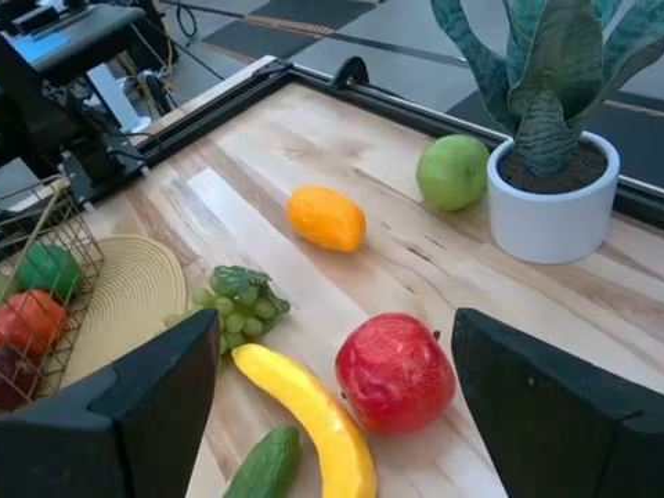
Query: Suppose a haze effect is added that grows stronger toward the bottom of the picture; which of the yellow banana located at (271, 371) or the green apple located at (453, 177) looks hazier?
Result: the yellow banana
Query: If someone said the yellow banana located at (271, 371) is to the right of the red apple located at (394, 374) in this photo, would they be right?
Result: no
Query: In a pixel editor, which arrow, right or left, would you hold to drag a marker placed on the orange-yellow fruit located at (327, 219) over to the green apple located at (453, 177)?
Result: right
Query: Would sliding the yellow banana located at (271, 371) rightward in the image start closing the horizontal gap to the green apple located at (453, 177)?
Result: yes
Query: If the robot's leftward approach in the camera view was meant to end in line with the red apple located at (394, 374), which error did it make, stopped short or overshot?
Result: overshot
